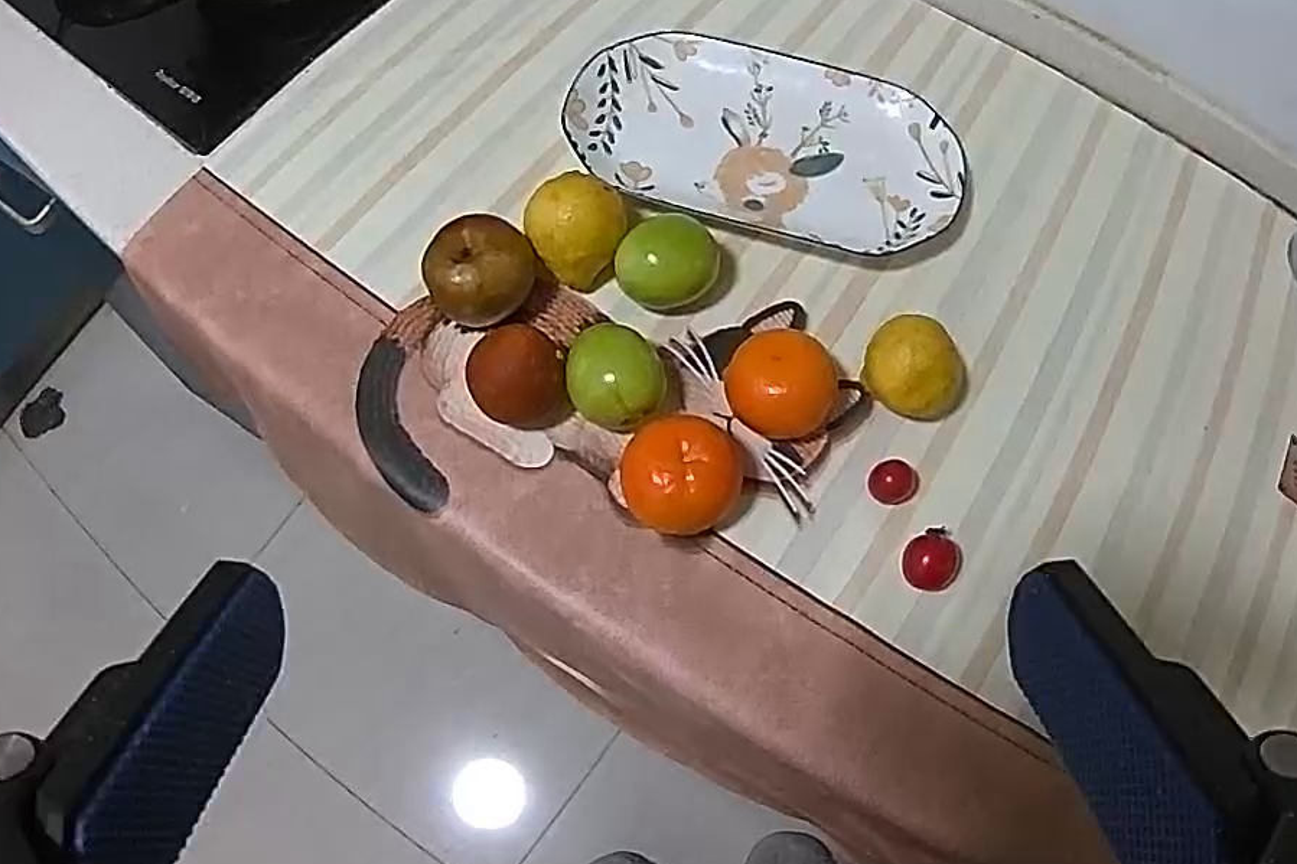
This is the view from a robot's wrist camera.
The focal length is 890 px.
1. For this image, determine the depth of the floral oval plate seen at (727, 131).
60.7 centimeters, roughly.
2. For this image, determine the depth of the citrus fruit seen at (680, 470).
44.3 centimeters, roughly.
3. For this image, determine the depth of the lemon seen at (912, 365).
47.2 centimeters, roughly.
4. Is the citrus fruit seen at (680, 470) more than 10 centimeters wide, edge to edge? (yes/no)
no
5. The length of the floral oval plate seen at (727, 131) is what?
Around 28.0 centimeters long.
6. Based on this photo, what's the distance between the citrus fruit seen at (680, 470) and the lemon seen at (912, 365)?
Around 14.2 centimeters, point to point.
